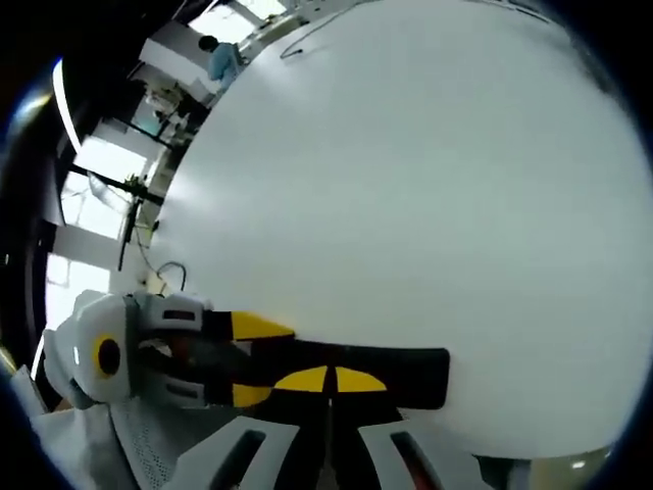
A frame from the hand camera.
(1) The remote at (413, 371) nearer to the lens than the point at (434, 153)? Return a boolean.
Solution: True
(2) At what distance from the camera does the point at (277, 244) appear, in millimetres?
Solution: 199 mm.
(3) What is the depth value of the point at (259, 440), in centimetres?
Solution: 5.1 cm.
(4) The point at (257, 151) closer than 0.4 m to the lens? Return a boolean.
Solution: True
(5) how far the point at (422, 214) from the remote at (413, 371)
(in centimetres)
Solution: 9.9 cm.
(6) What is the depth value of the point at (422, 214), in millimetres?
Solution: 134 mm.
